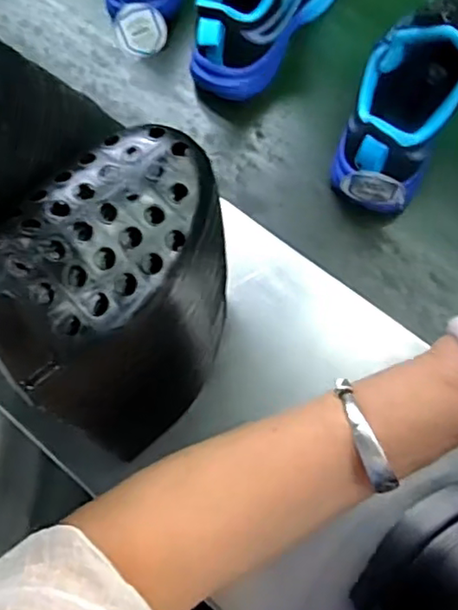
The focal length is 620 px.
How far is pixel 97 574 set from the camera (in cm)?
28.0

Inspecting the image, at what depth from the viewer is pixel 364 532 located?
1.503 feet

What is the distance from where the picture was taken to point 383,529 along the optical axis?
455mm

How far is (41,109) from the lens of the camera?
0.983 ft

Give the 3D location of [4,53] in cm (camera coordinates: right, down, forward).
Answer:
(-11.0, -12.3, 29.3)

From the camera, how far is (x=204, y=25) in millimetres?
471

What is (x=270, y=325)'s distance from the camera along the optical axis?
48.9 centimetres

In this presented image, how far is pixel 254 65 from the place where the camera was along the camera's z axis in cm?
53.1

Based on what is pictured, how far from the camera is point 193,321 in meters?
0.401

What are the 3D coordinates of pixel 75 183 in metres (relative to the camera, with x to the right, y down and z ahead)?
(-0.074, -0.059, 0.297)

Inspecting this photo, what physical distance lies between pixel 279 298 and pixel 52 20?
0.378 metres

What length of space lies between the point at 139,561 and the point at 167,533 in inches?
0.64

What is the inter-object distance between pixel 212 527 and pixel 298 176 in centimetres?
33.6

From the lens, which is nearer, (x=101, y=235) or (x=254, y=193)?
(x=101, y=235)

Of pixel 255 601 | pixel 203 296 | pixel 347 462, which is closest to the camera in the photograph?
pixel 347 462

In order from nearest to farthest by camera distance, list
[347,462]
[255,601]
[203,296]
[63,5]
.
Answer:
[347,462], [203,296], [255,601], [63,5]

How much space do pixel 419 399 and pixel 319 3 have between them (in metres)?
0.446

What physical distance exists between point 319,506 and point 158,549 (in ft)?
0.246

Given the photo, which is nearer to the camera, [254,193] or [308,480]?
[308,480]

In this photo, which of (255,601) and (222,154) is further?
(222,154)

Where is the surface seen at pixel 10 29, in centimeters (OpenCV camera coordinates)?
(-22.1, -27.9, 60.5)

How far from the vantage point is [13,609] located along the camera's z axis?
0.850 feet

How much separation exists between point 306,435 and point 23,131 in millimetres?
191
